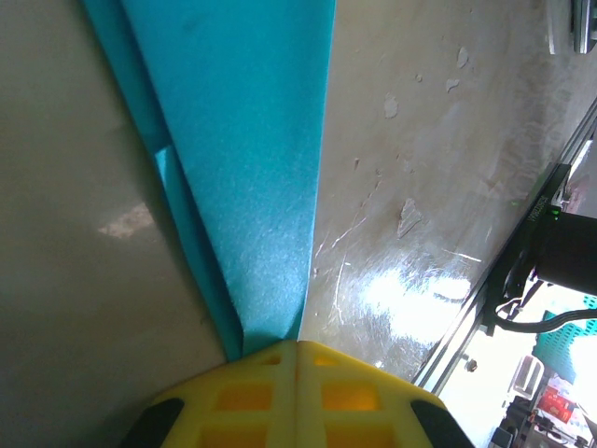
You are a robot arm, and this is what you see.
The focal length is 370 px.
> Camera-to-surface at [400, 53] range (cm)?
9.5 centimetres.
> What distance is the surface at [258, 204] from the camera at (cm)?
That's 6.8 centimetres.
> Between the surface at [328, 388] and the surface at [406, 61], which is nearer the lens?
Pretty sure it's the surface at [328, 388].
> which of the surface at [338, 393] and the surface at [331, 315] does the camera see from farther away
My answer is the surface at [331, 315].
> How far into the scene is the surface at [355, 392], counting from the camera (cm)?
The camera is 7.2 centimetres from the surface at [355, 392].
